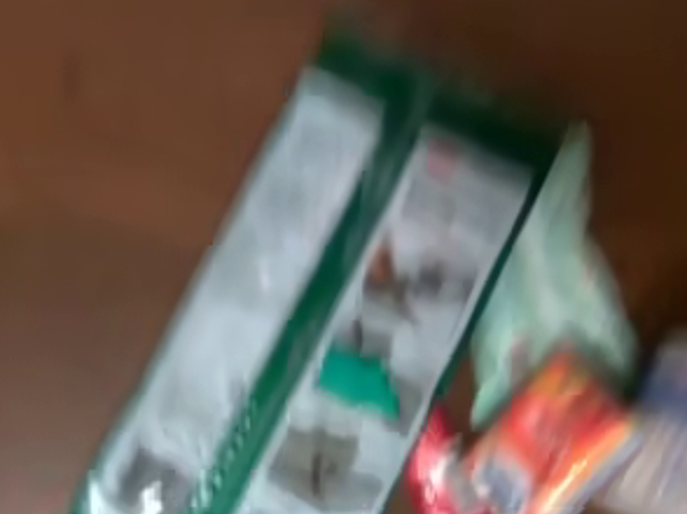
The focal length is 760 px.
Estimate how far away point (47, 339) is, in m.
0.383
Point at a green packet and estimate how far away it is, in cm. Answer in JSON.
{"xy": [239, 482], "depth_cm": 35.5}
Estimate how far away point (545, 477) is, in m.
0.336
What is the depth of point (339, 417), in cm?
35.6
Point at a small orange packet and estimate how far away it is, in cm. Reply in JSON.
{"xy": [557, 442], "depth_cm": 33.7}
